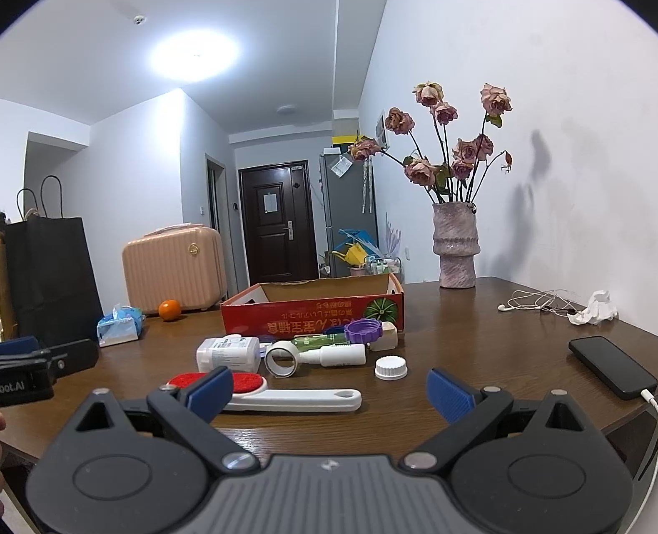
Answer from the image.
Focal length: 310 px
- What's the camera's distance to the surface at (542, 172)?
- about 645 millimetres
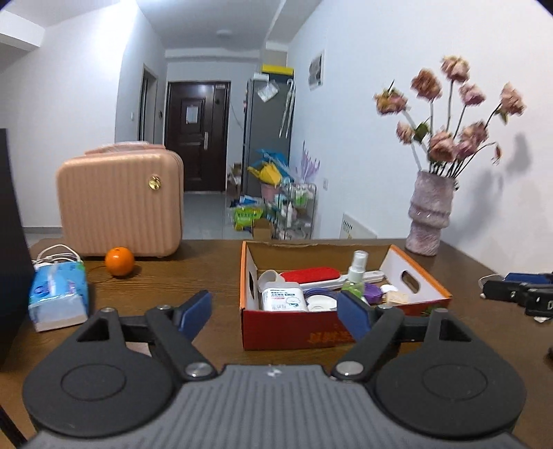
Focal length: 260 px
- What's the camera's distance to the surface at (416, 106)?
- about 934 millimetres
